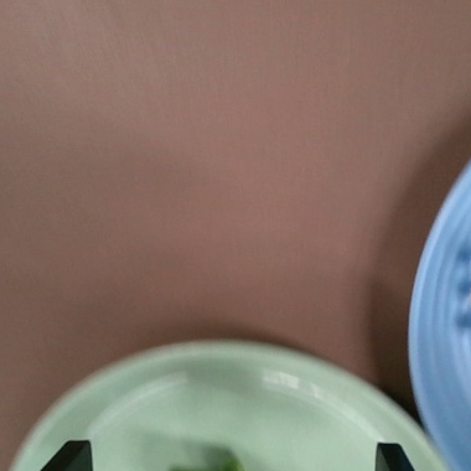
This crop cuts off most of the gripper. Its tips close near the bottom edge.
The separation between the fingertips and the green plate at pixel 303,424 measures 5.1 cm.
